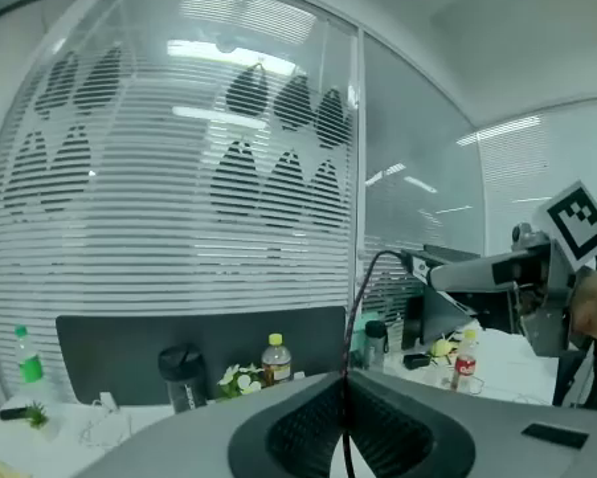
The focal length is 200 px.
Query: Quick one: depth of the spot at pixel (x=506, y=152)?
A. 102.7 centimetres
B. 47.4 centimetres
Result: A. 102.7 centimetres
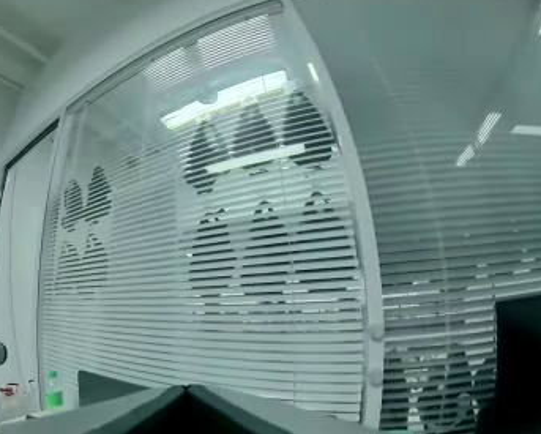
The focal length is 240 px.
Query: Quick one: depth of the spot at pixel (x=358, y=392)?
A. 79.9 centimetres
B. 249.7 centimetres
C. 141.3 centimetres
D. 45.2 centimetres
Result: D. 45.2 centimetres
